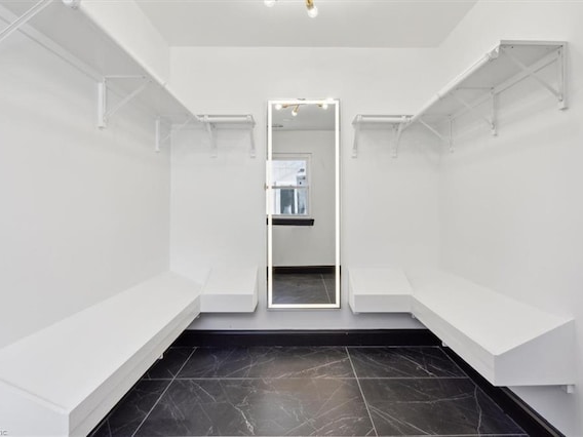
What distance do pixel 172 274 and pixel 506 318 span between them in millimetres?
2127

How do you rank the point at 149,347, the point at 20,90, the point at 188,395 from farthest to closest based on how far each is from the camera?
the point at 188,395 > the point at 149,347 > the point at 20,90

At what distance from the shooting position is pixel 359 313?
2.24m

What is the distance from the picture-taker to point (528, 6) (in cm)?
140

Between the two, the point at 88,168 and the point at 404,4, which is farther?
the point at 404,4

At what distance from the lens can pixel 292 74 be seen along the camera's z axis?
2313 mm

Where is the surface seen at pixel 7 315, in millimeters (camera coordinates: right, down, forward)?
(-979, 335, 1048)

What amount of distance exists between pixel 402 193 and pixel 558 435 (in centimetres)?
159

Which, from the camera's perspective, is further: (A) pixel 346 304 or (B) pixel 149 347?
(A) pixel 346 304

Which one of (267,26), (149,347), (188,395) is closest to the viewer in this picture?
(149,347)

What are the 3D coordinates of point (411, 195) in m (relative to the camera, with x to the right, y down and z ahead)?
(0.96, -0.18, 2.32)

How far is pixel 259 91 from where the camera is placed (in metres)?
2.33

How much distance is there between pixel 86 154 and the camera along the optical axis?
1451 mm

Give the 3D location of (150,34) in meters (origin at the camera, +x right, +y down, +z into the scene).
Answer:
(-0.96, -1.26, 2.04)

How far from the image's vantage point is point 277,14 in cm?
194

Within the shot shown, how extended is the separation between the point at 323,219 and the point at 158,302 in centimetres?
128

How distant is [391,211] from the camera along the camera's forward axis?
2.32 meters

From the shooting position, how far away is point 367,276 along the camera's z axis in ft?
7.39

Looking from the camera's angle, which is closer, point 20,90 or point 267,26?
point 20,90

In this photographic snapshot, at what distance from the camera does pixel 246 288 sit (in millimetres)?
2155

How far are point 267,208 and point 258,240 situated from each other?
0.86ft

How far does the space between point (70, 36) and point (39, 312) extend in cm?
111

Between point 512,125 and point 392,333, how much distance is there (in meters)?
1.63
